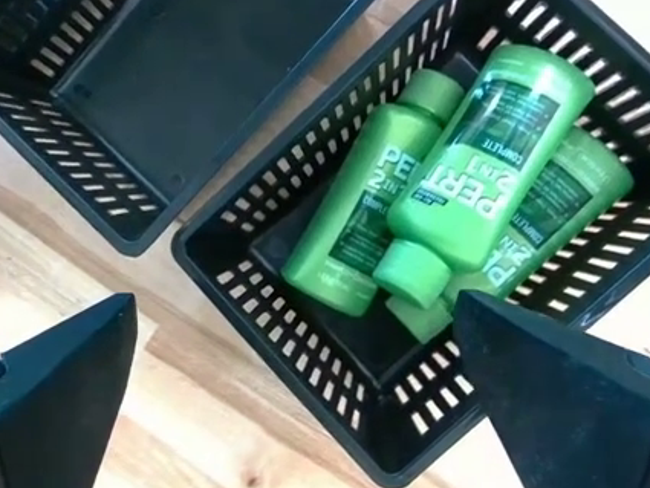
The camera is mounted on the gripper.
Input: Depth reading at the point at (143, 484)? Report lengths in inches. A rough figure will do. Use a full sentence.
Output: The z-distance from the camera to the point at (143, 484) is 9 inches.
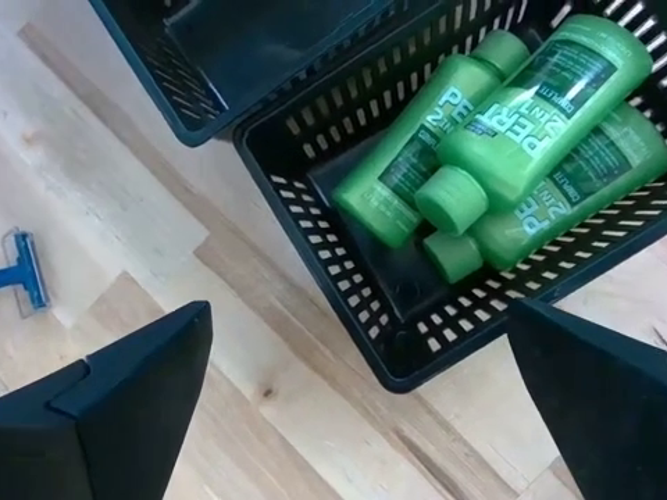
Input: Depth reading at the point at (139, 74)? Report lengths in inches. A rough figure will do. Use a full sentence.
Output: The z-distance from the camera to the point at (139, 74) is 7 inches.
